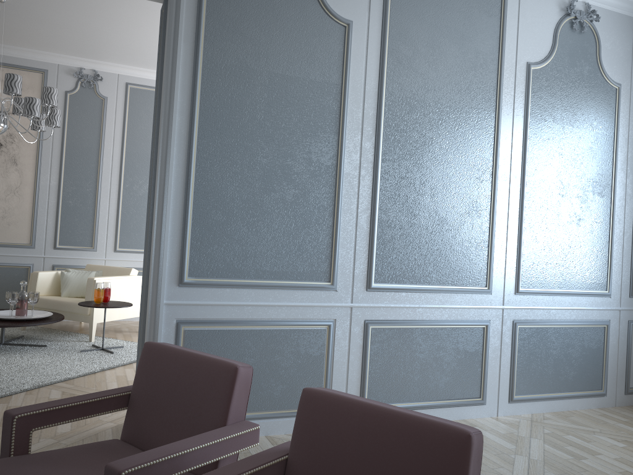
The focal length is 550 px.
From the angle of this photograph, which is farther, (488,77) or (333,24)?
(488,77)

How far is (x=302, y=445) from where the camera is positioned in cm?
132

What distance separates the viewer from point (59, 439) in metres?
2.55

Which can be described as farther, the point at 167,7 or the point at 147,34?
the point at 147,34

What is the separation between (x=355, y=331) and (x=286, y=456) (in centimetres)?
163

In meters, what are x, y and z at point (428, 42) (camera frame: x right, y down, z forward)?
(0.64, -1.06, 3.13)

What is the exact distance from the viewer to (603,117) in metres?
3.66

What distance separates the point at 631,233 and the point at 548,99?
113 cm

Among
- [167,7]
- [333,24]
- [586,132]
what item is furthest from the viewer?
[586,132]

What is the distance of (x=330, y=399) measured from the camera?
1316mm

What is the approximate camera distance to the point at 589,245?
11.8 feet

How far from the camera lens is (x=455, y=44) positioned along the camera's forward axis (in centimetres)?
320

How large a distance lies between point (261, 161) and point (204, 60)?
1.81 ft

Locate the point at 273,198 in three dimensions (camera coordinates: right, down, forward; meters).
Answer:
(-0.22, -0.15, 2.77)

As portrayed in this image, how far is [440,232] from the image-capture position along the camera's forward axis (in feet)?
10.4

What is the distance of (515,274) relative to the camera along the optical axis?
11.1 ft

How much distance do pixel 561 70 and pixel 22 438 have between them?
11.5 feet

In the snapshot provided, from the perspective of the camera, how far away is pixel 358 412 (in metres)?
1.26

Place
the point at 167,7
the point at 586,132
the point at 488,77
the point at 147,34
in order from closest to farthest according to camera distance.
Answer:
1. the point at 167,7
2. the point at 488,77
3. the point at 586,132
4. the point at 147,34

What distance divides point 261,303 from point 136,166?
12.5 ft

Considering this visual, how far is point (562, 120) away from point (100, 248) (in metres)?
4.62

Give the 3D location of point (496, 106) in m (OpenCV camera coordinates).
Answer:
(1.09, -0.74, 3.31)
